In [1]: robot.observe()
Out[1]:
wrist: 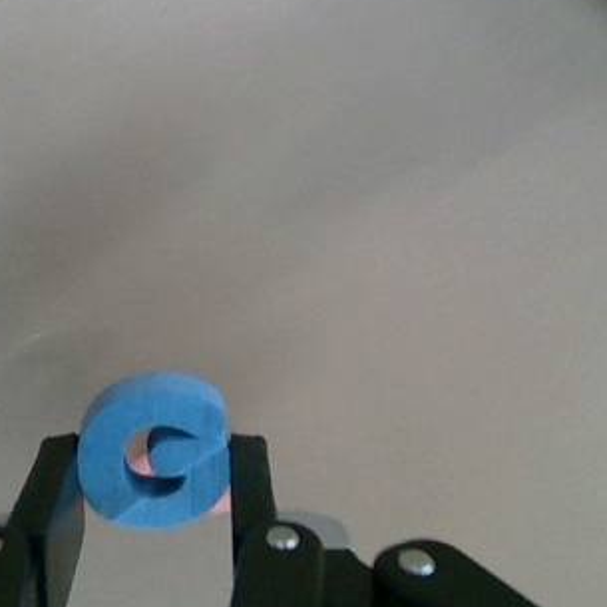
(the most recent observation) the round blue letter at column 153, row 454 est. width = 1 inch
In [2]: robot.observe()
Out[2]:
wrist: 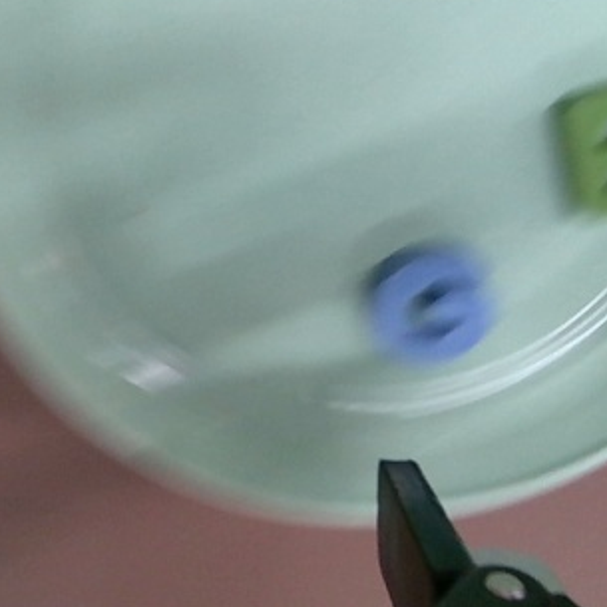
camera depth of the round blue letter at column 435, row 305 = 8 inches
